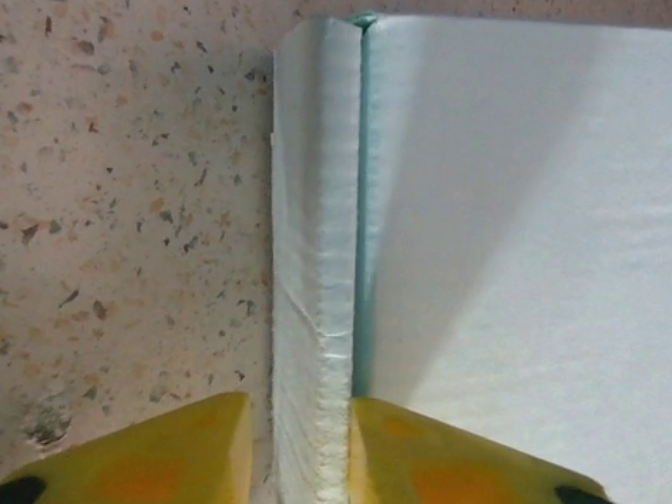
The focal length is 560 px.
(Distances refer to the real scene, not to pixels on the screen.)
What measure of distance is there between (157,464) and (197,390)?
0.048 m

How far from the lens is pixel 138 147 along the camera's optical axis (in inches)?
3.84

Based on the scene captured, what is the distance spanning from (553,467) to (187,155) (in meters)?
0.080

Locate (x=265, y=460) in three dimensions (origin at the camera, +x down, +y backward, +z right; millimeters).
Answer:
(50, -135, -17)

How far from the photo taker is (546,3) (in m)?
0.238

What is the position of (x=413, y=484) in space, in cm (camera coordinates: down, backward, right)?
(2.7, -6.7, 0.9)

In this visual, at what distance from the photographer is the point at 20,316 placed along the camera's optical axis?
85 mm

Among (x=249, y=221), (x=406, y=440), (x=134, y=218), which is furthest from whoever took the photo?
(x=249, y=221)

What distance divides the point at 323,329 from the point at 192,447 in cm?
3.0

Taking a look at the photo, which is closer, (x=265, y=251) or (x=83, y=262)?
(x=83, y=262)

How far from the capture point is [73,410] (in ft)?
0.310

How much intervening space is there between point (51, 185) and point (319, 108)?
0.045 metres

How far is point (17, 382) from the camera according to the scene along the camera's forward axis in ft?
0.283

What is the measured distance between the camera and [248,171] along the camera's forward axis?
0.119 m

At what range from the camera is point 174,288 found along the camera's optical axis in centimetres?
10.8

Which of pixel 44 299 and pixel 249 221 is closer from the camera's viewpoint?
pixel 44 299

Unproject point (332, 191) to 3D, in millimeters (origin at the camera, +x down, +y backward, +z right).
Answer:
(-10, -89, -1)

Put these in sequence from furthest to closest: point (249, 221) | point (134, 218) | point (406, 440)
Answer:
point (249, 221), point (134, 218), point (406, 440)

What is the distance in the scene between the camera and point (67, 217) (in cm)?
8.9

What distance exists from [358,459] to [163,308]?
48 mm

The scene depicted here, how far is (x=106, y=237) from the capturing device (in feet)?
0.311

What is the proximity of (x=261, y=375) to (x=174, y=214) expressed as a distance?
0.046 m

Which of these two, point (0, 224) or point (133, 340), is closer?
point (0, 224)
